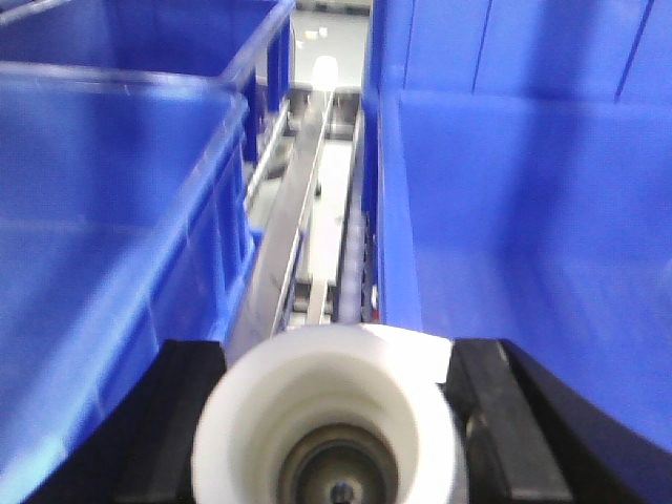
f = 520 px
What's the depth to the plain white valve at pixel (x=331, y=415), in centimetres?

Estimated at 10.3 centimetres.

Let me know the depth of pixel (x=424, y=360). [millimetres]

The depth is 102 millimetres.

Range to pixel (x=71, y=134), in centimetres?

Looks like 49.4 centimetres.

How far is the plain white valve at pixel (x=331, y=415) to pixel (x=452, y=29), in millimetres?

Around 436 millimetres, point to point.

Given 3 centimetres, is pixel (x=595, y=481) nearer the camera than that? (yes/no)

no

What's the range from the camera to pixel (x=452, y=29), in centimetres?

It's 46.5 centimetres away.

